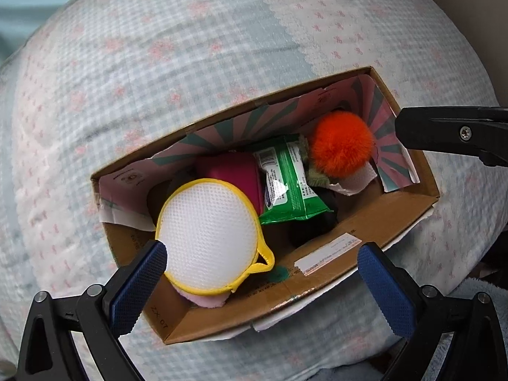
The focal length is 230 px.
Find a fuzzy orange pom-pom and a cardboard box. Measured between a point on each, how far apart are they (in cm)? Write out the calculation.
Fuzzy orange pom-pom: pixel (341, 141), depth ≈ 22.0 cm
Cardboard box: pixel (376, 216), depth ≈ 23.0 cm
Difference in the image plane ≈ 9.3 cm
Depth difference = 23.0 - 22.0 = 1.0 cm
Total distance = sqrt(difference in the image plane^2 + depth difference^2) = sqrt(9.3^2 + 1.0^2) = 9.4 cm
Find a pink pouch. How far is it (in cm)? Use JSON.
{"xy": [235, 168], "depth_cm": 23.7}
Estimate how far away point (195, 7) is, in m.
0.304
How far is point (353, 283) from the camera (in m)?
0.264
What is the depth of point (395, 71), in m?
0.320
